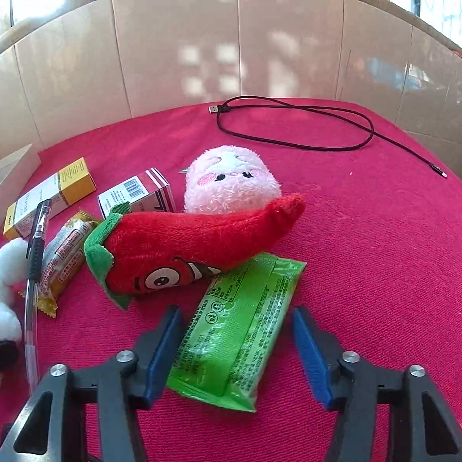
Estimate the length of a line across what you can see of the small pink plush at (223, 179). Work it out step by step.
Physical size ~ 5.6 cm
Endpoints: (186, 184), (271, 173)
Size in the image = sqrt((271 - 186)**2 + (184 - 173)**2) = 86 px
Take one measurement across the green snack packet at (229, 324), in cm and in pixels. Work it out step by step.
Physical size ~ 4.0 cm
Endpoints: (196, 313), (275, 340)
Size in the image = sqrt((275 - 196)**2 + (340 - 313)**2) = 83 px
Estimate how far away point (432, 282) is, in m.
0.130
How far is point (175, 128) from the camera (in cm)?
28.9
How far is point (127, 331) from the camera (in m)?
0.123
